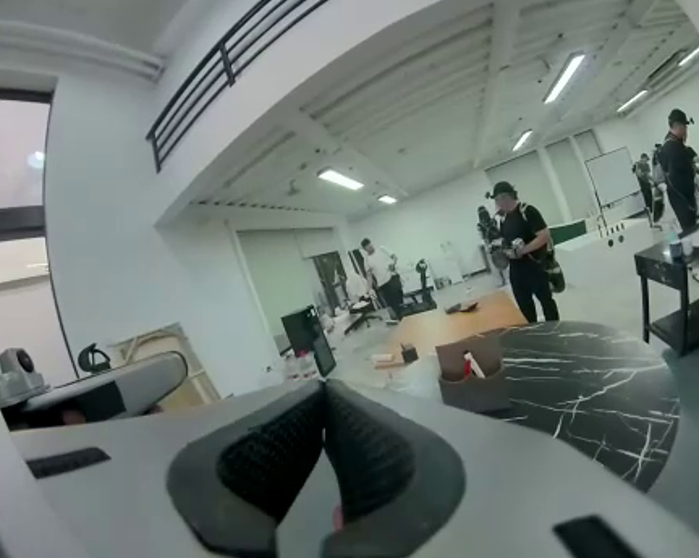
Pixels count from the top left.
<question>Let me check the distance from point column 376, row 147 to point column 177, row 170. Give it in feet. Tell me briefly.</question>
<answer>Approximately 8.9 feet.</answer>
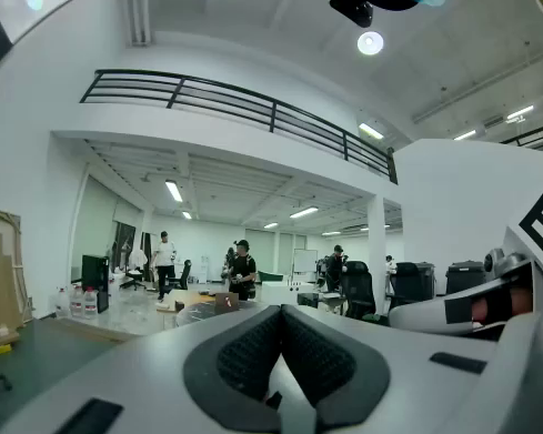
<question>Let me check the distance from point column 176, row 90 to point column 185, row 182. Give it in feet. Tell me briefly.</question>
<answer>Approximately 6.7 feet.</answer>
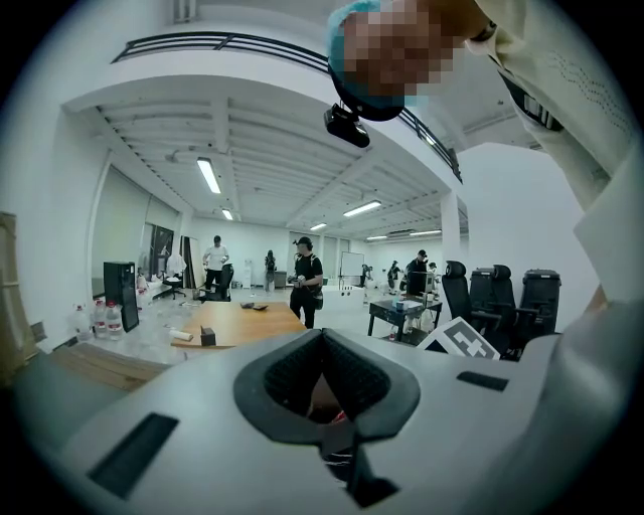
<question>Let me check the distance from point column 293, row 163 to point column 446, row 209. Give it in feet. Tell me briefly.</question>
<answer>Approximately 9.4 feet.</answer>
